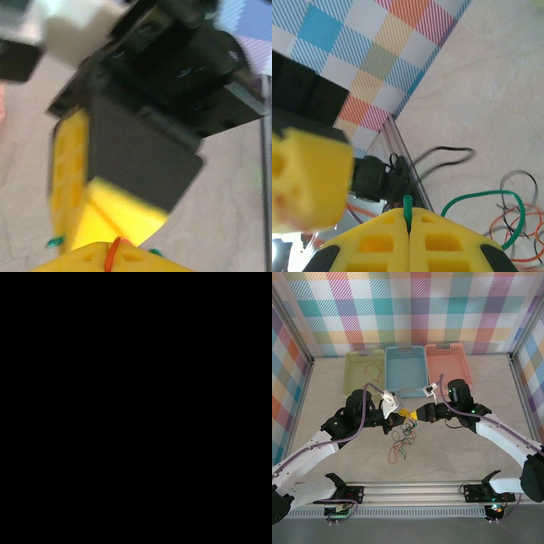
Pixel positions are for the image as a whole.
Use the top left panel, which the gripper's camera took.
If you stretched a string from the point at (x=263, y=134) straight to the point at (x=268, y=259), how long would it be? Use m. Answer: It comes to 0.244 m.
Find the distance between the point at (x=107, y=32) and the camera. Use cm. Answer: 13.8 cm from the camera.
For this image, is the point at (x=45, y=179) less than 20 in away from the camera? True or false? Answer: True.
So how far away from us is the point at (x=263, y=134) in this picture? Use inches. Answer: About 22.1 in.
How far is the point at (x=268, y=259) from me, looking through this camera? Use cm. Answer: 38.5 cm or so.
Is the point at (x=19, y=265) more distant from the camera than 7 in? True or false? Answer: True.
